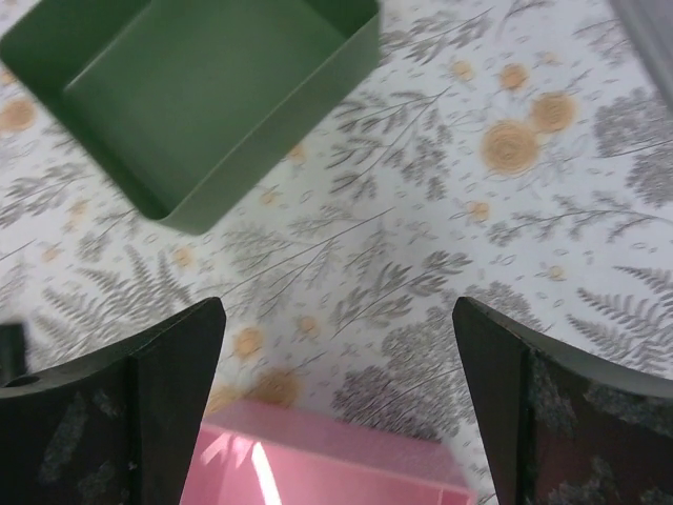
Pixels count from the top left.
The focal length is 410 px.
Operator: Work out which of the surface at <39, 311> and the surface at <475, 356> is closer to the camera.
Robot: the surface at <475, 356>
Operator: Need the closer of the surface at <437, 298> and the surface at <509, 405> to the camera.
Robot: the surface at <509, 405>
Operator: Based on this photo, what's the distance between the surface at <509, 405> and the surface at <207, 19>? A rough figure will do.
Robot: 0.36 m
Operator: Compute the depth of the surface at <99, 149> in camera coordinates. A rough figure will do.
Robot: 0.30 m
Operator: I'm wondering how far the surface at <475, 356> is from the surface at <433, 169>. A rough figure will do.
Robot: 0.20 m
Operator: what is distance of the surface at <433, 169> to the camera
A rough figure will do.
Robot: 0.30 m
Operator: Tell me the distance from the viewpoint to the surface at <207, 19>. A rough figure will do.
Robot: 0.33 m
